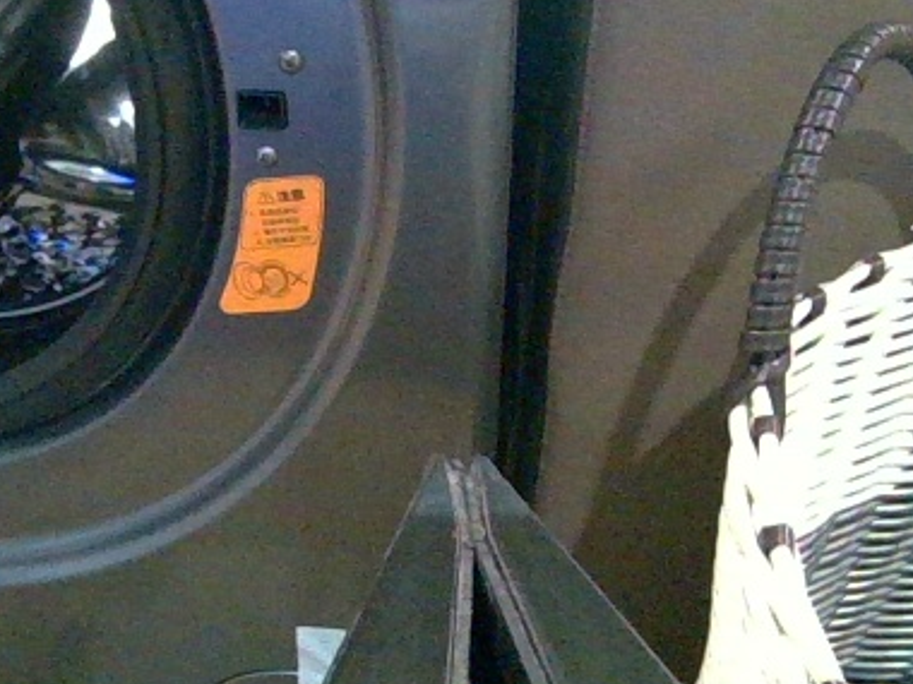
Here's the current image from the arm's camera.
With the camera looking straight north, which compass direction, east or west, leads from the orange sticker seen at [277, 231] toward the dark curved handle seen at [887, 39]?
east

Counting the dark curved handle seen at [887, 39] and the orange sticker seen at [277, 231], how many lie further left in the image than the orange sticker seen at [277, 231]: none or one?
none

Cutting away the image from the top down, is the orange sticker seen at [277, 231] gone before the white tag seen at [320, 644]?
yes

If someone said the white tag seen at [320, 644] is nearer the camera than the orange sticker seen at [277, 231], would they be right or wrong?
right

